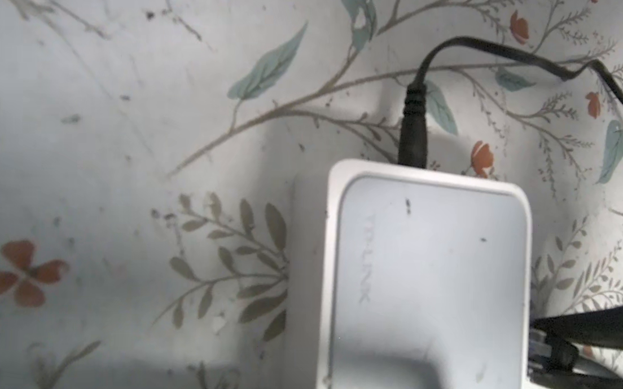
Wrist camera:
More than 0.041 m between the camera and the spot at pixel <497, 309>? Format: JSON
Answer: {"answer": true}
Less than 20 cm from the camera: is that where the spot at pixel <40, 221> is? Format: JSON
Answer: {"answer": true}
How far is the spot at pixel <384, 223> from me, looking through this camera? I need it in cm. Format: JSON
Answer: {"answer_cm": 8.9}
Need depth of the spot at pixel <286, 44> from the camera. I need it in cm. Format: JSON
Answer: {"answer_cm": 10.4}
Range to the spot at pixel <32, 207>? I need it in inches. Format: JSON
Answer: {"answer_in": 3.3}
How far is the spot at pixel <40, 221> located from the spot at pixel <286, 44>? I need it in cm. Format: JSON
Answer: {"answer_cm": 6.6}
